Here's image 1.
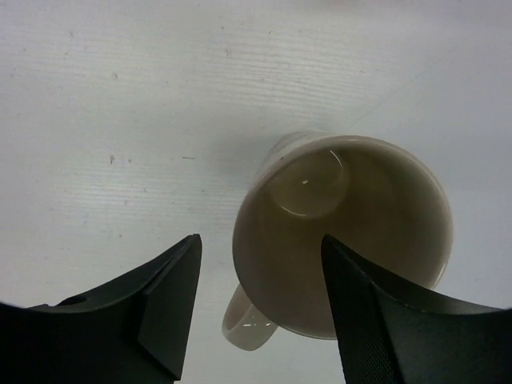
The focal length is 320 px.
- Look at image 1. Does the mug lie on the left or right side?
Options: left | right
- right
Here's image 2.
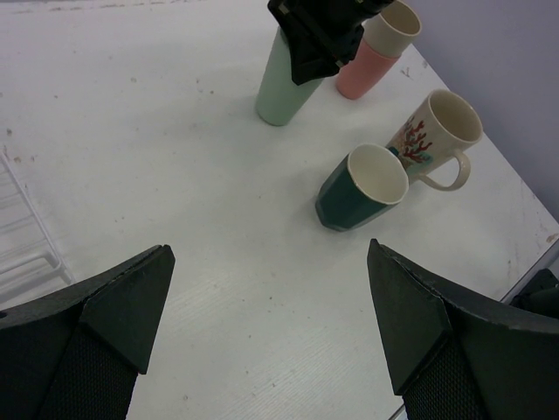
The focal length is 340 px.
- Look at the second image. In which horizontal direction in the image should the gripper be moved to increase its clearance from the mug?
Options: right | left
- left
